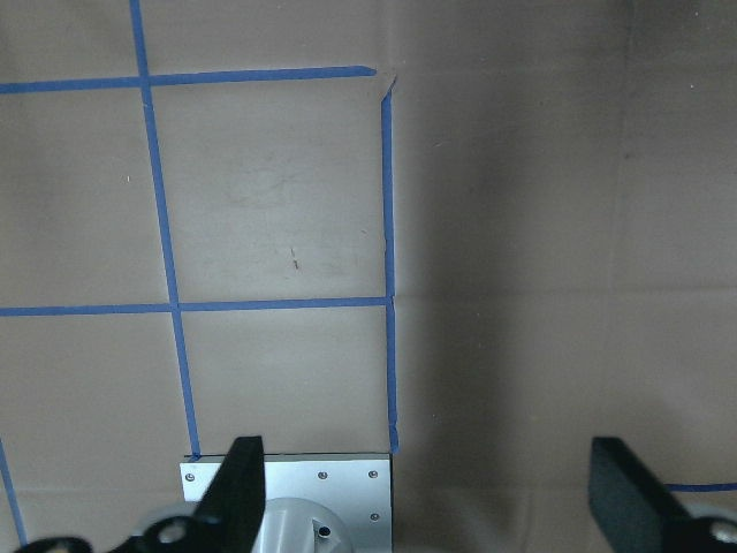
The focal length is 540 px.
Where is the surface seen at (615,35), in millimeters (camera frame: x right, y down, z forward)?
(228, -231, 517)

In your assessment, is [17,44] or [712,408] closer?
[17,44]

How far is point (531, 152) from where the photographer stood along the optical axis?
0.55 meters

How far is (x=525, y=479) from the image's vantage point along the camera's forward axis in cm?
65.5

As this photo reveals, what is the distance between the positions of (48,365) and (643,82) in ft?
2.34

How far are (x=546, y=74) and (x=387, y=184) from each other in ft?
0.62

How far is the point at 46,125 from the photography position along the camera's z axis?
54.6 cm

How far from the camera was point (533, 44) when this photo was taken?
1.706ft

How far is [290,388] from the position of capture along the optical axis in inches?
24.69

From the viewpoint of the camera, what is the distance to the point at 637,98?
20.97 inches

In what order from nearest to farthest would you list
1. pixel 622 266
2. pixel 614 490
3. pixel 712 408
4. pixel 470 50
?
pixel 614 490 < pixel 470 50 < pixel 622 266 < pixel 712 408

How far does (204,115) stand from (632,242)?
0.47m

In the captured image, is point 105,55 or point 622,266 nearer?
point 105,55

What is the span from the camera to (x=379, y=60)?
526mm

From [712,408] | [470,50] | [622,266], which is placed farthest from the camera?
[712,408]

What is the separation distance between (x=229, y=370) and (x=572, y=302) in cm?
39.5

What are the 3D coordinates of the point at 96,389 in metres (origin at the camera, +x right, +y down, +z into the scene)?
(-0.331, 0.135, 0.631)

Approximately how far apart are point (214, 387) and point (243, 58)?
0.36 meters

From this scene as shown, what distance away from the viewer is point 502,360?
0.61 metres

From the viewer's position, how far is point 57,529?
68.7 centimetres

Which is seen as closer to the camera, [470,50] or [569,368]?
[470,50]

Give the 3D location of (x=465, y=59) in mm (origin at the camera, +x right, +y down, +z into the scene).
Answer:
(85, -210, 525)

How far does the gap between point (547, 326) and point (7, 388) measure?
0.63 meters
